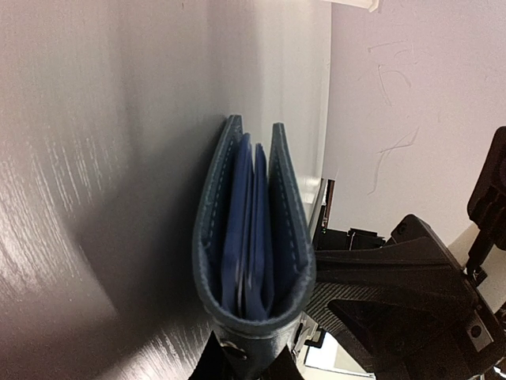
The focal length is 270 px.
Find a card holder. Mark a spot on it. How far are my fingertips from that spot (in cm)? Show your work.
Where the fingertips would meet: pixel (244, 324), depth ~ 9.3 cm
Card holder: pixel (255, 301), depth ~ 4.9 cm
Ahead = object depth - fingertip depth = 4.9 - 9.3 = -4.4 cm
Right of the fingertips ~ 0.2 cm
Down from the fingertips ~ -3.0 cm
Total distance = sqrt(ahead**2 + right**2 + down**2) = sqrt((-4.4)**2 + 0.2**2 + (-3.0)**2) = 5.3 cm
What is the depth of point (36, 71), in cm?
2.9
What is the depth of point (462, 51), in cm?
41.4
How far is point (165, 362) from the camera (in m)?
0.078
